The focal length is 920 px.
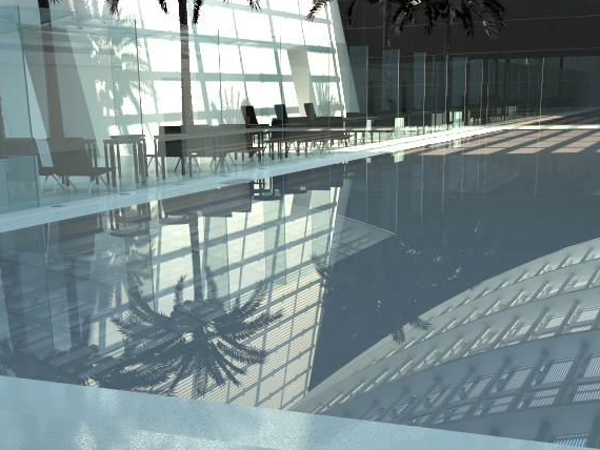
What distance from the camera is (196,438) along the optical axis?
3883 millimetres

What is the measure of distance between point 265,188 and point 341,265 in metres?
7.44

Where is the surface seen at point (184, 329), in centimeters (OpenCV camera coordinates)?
(-76, 69, 604)

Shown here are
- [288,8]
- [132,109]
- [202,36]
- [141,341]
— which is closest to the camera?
[141,341]

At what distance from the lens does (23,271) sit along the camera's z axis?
8.32 metres

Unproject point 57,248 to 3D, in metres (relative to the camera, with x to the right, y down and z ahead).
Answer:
(-2.53, 0.25, 9.63)

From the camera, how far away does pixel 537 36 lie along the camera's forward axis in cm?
4025

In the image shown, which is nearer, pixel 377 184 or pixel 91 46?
pixel 91 46

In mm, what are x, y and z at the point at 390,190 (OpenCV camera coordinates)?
(1413, -511, 14830)

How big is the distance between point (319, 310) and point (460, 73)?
98.7ft

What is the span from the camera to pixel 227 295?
7086 mm

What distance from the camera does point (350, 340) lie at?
5.69 meters

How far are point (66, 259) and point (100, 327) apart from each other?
2.98m

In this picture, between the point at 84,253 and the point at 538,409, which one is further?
the point at 84,253

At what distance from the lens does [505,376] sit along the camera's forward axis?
4.86m

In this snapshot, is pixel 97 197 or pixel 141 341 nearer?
pixel 141 341

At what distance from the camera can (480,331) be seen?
5.83 metres

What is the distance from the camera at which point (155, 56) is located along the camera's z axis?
629 inches

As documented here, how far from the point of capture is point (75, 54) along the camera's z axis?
14.0 meters

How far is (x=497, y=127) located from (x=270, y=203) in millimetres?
27424

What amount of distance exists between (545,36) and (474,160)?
20.9m

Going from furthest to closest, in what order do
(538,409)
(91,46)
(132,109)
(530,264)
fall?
(132,109) > (91,46) > (530,264) > (538,409)

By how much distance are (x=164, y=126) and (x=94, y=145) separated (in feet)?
6.92
